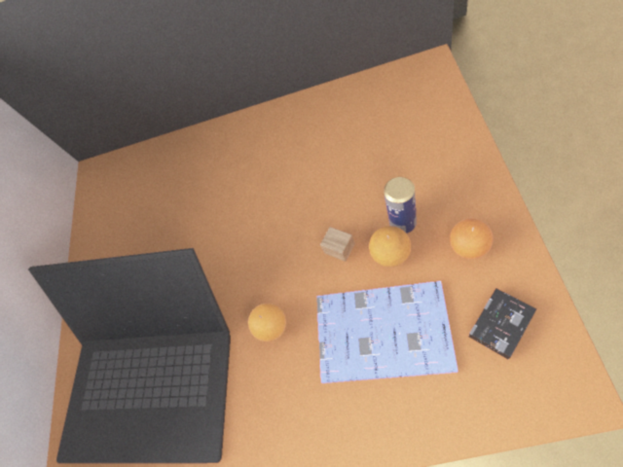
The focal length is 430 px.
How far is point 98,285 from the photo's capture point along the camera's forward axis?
0.805 m

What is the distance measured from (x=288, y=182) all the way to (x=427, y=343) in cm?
45.9

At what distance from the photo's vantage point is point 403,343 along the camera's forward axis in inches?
29.77

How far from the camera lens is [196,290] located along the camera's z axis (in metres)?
0.784

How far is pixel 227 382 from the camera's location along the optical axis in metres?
0.809

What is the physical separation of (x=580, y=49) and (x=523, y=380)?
71.96 inches

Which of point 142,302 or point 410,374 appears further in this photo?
point 142,302

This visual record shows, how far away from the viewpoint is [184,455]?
762mm

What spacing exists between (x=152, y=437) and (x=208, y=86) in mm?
762

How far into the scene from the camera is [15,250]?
0.890 meters

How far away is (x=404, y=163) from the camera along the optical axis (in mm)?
928

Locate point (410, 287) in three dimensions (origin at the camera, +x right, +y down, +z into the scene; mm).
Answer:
(181, 99, 797)

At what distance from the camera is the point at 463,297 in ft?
2.550

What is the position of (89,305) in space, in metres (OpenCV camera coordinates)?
(-0.429, 0.138, 0.838)

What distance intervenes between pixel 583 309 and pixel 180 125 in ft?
4.625

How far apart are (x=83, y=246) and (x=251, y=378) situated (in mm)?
551

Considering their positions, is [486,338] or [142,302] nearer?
[486,338]

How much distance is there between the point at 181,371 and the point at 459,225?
58.7 centimetres

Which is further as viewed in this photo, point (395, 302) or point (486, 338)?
point (395, 302)

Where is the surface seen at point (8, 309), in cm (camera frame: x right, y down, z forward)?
(-58.4, 14.7, 83.6)

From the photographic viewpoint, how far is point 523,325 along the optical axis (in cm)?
70.9
